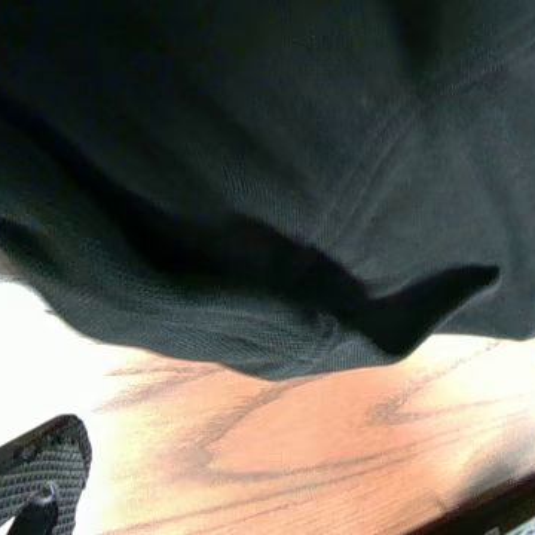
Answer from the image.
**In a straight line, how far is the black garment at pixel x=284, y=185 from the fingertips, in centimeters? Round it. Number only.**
6

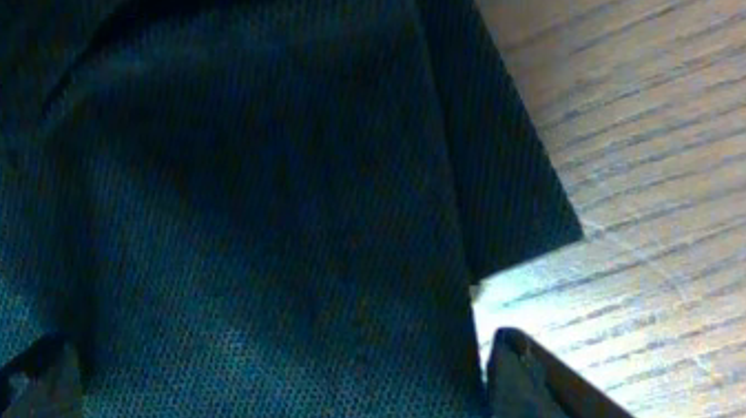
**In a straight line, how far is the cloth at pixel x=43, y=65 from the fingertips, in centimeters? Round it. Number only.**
5

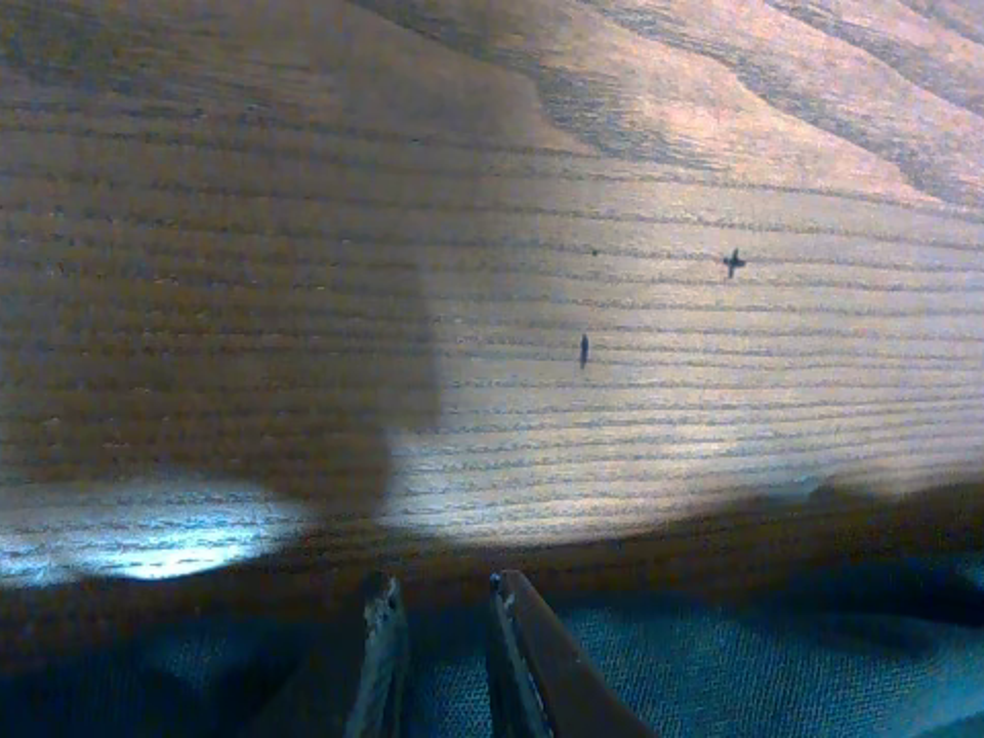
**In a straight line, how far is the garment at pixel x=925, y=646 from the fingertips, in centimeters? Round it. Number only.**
13

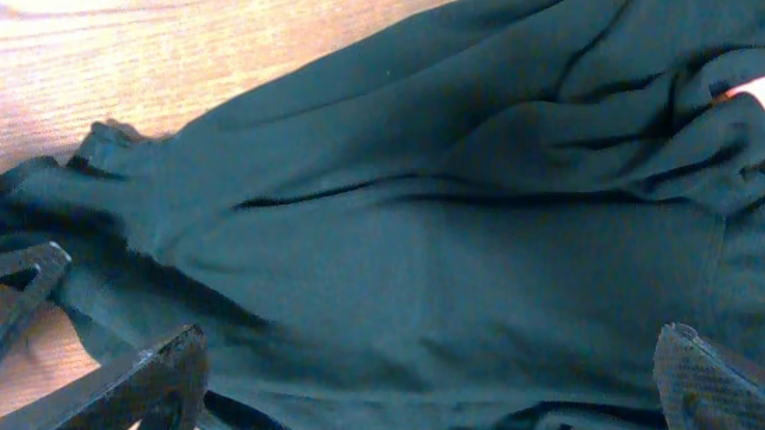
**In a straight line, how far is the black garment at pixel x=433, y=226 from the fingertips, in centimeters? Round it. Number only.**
18

